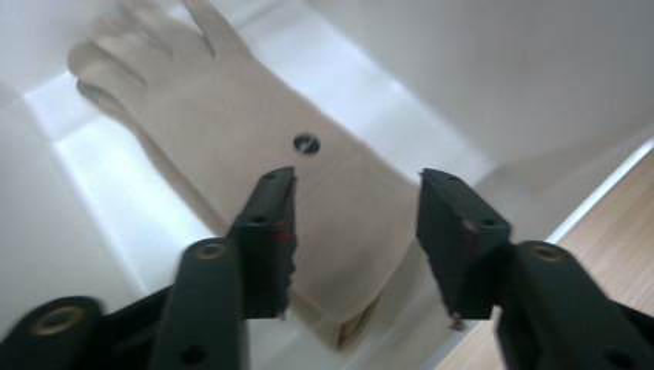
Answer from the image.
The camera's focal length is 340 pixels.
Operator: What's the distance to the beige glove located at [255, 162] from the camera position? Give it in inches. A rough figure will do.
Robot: 7in
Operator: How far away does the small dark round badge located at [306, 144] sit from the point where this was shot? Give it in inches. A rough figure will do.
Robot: 7in
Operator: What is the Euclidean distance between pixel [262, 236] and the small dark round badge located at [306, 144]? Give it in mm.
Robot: 117mm
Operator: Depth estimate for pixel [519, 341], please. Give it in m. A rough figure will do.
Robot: 0.06m
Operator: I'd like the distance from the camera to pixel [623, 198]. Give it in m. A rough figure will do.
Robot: 0.19m
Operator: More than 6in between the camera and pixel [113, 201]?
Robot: yes
